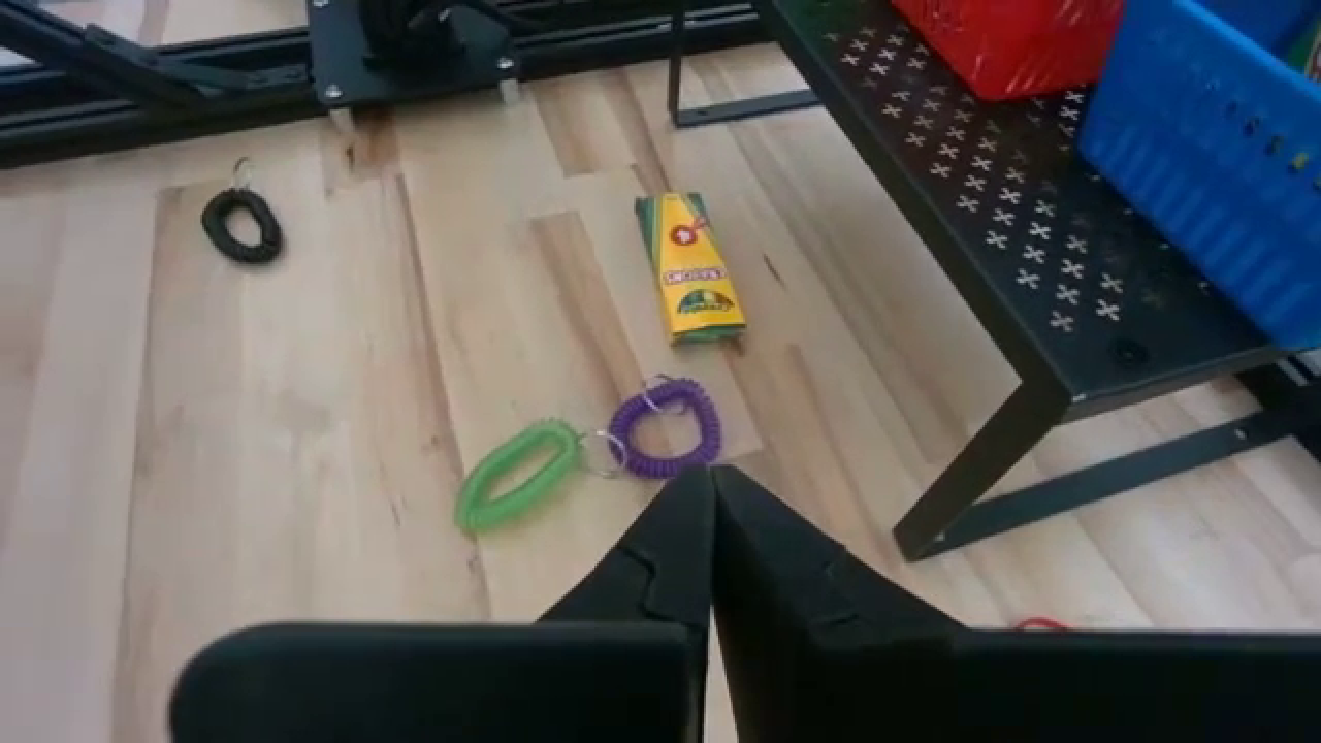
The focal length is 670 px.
the yellow crayon box grasp width (m): 0.035
closest to lens, the yellow crayon box or the blue basket: blue basket
